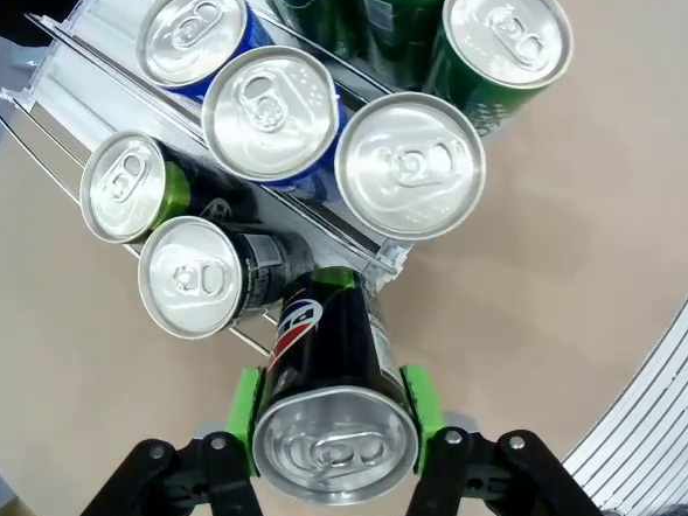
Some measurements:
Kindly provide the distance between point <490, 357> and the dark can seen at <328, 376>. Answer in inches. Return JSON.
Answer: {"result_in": 8.2}
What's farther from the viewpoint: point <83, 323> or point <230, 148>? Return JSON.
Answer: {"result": "point <83, 323>"}
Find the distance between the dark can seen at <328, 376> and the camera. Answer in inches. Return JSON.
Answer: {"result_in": 4.5}
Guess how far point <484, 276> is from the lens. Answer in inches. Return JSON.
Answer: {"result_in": 11.1}
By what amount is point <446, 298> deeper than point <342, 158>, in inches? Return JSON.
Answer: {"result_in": 5.7}
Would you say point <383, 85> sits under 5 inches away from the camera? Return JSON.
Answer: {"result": false}
